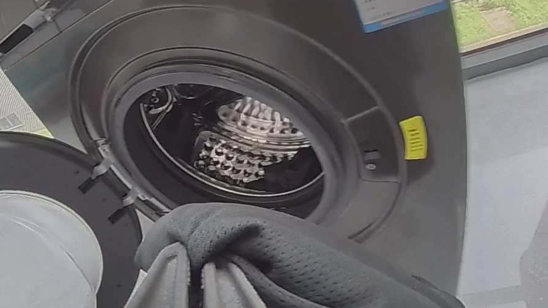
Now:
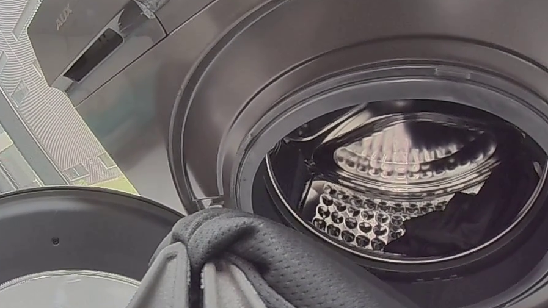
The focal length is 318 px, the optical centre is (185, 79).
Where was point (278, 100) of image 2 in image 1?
[129, 78]
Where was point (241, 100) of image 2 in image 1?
[108, 76]
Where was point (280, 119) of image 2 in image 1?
[132, 88]
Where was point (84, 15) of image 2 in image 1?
[7, 11]
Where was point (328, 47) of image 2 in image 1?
[152, 50]
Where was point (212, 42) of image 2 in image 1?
[87, 40]
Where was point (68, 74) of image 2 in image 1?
out of view
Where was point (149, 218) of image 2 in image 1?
[55, 152]
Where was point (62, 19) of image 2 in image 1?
out of view
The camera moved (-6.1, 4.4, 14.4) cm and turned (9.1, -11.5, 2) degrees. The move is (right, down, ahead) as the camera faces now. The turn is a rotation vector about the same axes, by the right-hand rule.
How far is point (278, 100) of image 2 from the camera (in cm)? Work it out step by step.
Match in image 1: (129, 78)
Lens distortion: small
With the camera's turn undone = (129, 78) rotated by (-9.1, 11.5, -2) degrees = (194, 130)
Disparity in x = 194 - 278 = -84 px
Pixels from centre = 194 - 185 = 9 px
Depth = (focal length * move right - pixels from centre * move ahead) / disparity = (318 * (-6.1) - 9 * 14.4) / (-84) = (-1939.8 - 129.6) / (-84) = -2069.4 / (-84) = 24.6 cm
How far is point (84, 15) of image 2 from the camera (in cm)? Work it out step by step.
Match in image 1: (7, 11)
Lens distortion: too large to triangulate
Depth by eye: about 29.1 cm
